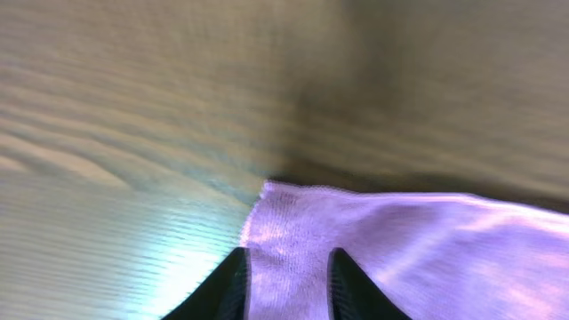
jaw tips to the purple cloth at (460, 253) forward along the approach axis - 0.067 m
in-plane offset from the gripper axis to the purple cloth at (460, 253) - 0.111 m to the right; 0.061 m down
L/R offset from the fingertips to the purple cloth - 0.111 m to the right
